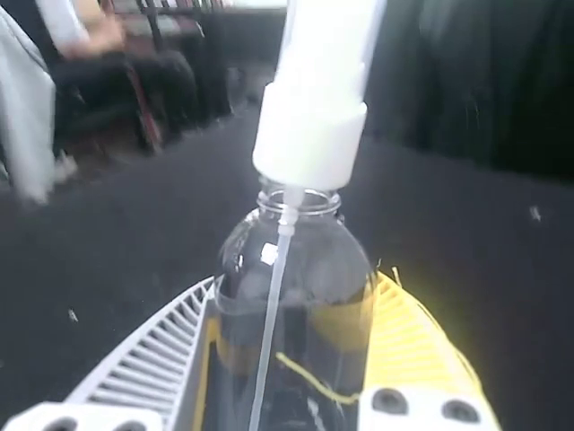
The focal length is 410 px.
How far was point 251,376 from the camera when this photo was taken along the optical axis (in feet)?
0.335

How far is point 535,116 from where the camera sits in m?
0.429

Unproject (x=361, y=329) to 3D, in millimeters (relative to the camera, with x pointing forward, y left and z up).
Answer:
(102, -21, -30)

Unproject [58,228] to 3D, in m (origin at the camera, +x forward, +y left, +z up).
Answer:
(0.340, 0.181, -0.015)

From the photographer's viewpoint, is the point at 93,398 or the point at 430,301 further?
the point at 430,301

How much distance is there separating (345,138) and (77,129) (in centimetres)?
165.1

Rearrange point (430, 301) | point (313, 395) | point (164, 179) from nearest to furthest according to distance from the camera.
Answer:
point (313, 395) < point (430, 301) < point (164, 179)

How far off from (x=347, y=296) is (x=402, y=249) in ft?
0.677

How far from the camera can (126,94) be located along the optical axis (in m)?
1.627

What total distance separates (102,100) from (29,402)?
1.551 metres

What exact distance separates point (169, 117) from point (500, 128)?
5.002 feet

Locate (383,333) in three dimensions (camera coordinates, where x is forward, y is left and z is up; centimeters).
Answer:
(10.0, -2.6, -3.0)

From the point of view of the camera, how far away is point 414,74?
1.549ft

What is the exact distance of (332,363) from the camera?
0.328 ft

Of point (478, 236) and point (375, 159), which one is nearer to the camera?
point (478, 236)

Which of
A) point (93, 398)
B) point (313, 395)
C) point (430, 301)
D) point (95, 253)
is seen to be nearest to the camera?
point (93, 398)

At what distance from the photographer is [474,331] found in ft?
0.736

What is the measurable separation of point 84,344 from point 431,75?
0.429m

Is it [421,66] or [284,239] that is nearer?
[284,239]

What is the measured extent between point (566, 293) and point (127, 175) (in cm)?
37.7

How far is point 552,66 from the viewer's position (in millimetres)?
401

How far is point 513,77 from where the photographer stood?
1.382 ft

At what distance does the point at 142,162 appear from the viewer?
0.439 m
